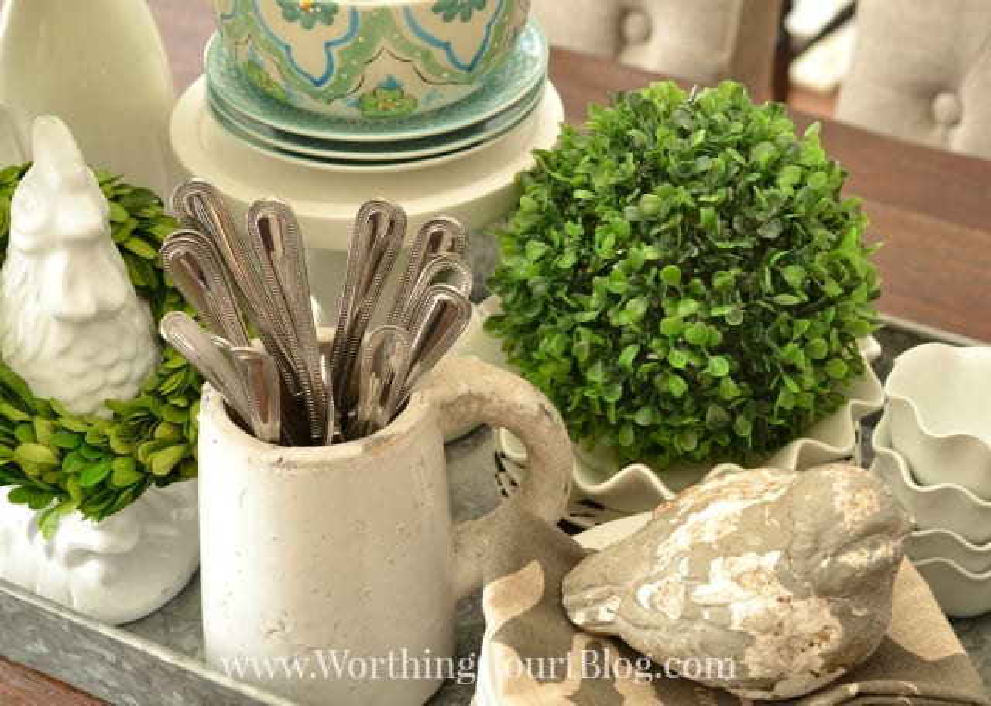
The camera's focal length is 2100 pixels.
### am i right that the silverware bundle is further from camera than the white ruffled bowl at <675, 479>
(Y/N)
N.

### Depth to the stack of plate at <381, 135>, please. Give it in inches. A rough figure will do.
About 47 inches.

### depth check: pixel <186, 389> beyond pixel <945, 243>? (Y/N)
N.

